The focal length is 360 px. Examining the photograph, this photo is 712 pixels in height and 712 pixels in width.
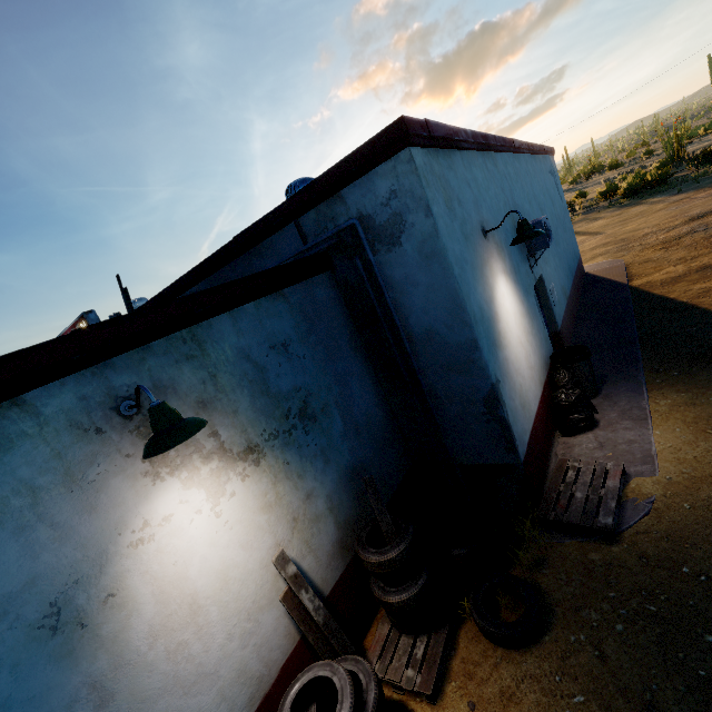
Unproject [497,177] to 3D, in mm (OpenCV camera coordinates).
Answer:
(2557, -3219, 6418)

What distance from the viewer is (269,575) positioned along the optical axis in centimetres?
339

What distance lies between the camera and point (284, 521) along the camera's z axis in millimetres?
3623

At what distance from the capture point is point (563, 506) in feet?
14.8

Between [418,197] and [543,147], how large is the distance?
34.0 feet

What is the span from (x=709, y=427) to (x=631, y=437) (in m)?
0.90

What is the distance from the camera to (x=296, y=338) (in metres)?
4.20

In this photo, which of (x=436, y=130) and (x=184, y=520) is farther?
(x=436, y=130)

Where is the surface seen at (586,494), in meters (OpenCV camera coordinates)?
(2.95, 1.77, 4.55)

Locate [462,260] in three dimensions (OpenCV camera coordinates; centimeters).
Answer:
(129, -115, 431)

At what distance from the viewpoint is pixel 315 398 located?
4.25 m

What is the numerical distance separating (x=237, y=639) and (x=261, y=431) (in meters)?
1.76

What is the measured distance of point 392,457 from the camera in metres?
5.18

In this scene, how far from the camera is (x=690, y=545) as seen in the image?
3.66 m

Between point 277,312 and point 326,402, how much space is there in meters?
1.24

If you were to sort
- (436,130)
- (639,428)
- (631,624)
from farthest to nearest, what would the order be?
(639,428) → (436,130) → (631,624)

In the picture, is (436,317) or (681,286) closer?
(436,317)

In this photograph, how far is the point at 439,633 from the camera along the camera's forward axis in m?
3.70

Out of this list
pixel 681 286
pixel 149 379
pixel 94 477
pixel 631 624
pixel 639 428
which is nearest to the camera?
pixel 94 477

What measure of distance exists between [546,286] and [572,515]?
5.33 metres

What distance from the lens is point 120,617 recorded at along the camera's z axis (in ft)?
8.17

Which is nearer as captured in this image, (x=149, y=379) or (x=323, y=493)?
(x=149, y=379)

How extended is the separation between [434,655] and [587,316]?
9.91 m
